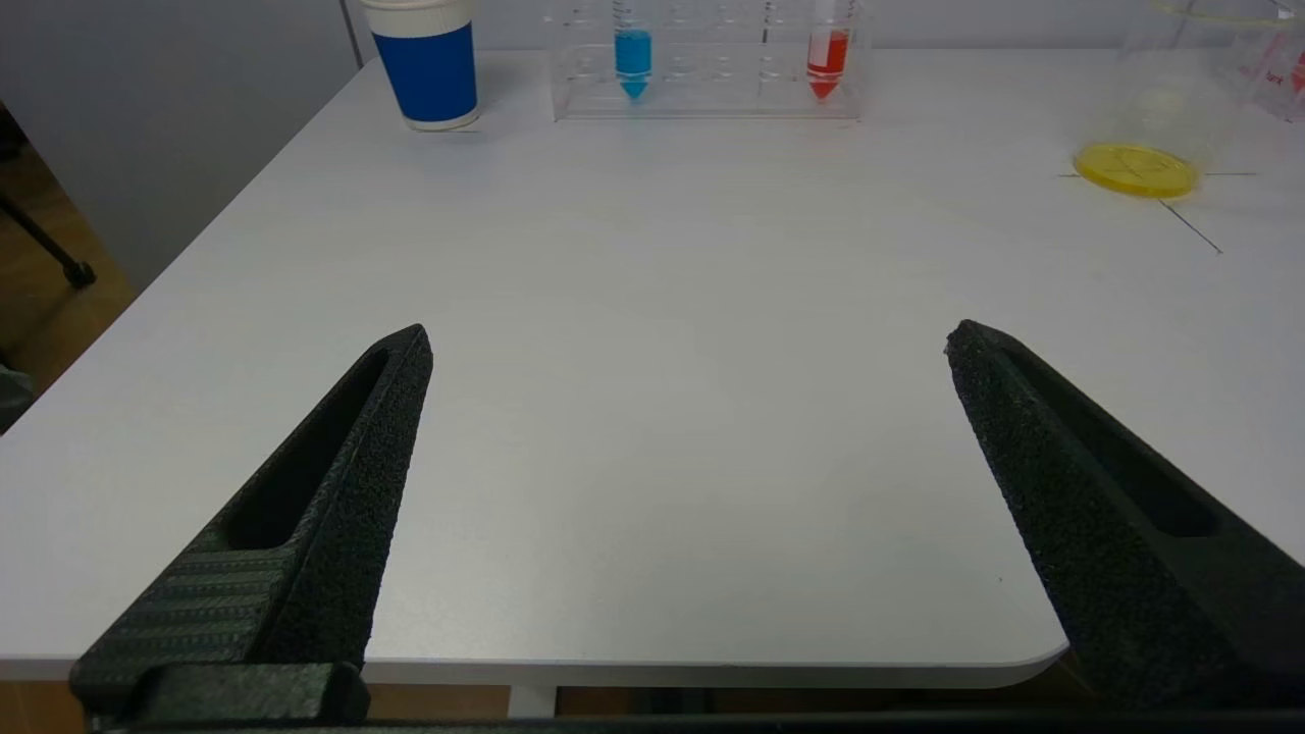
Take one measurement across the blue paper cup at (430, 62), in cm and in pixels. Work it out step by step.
Actual size ≈ 6.3 cm
Edge pixels: (386, 66), (473, 60)
Apparent size = √((473 − 386)² + (66 − 60)²) = 87 px
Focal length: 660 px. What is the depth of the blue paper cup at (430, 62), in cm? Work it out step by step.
Distance from the camera = focal length × actual size ÷ apparent size = 660 × 6.3 ÷ 87 = 47.8 cm
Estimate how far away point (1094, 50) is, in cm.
63.8
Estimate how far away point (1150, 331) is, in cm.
32.3
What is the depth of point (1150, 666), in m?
0.071
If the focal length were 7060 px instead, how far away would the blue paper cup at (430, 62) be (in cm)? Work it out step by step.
Distance from the camera = focal length × actual size ÷ apparent size = 7060 × 6.3 ÷ 87 = 511.2 cm
